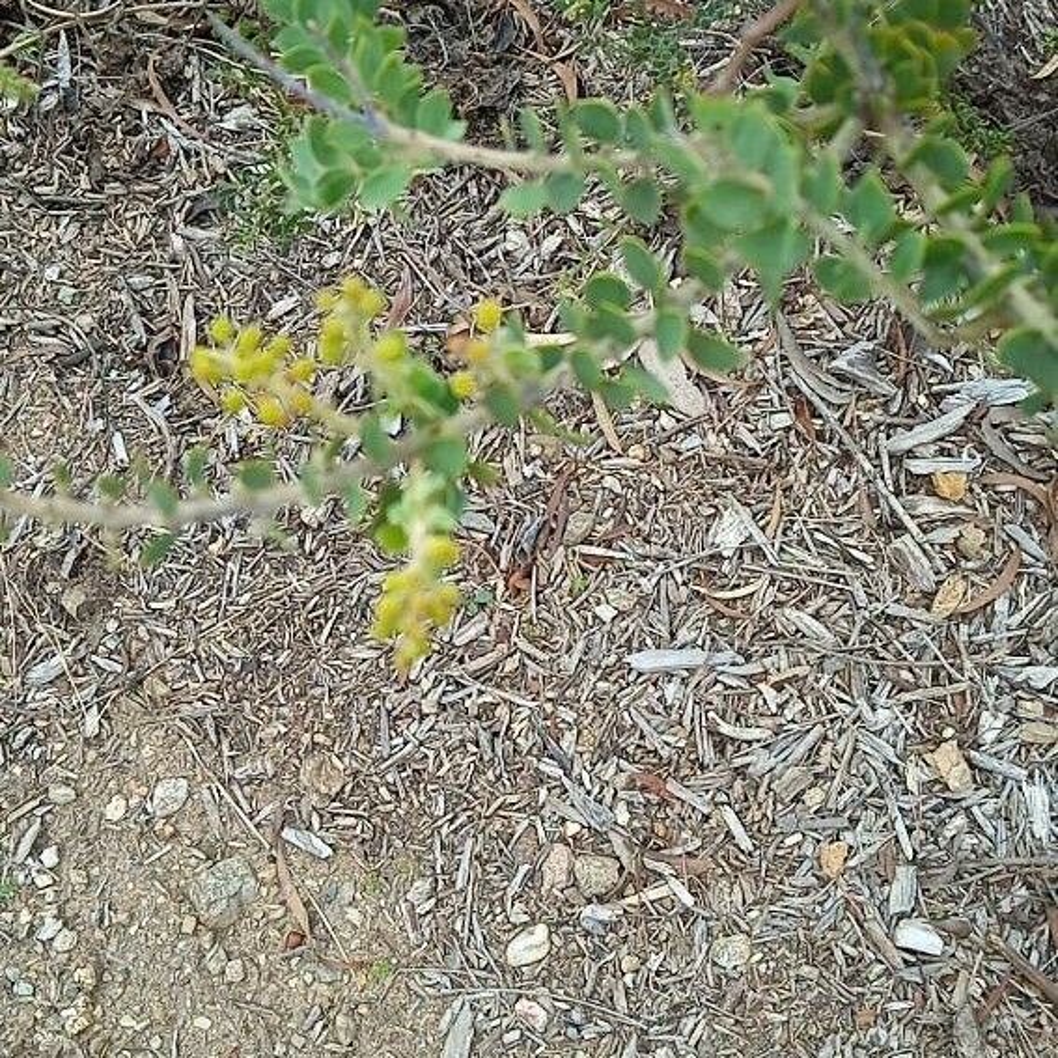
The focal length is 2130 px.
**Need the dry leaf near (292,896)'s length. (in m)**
0.06

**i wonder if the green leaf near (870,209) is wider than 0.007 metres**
Yep.

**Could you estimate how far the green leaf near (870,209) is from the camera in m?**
0.77

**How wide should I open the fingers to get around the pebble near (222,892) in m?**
0.05

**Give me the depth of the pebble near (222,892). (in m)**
1.32

